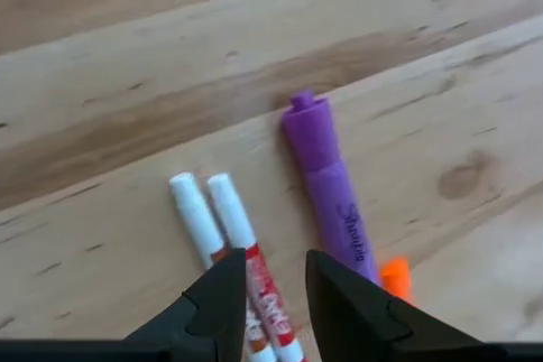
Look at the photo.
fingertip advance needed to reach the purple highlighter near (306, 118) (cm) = 4.4
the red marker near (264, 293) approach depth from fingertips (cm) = 3.4
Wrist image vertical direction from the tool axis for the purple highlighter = up
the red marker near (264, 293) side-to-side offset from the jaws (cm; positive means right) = -0.4
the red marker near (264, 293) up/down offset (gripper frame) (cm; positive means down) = 3.1
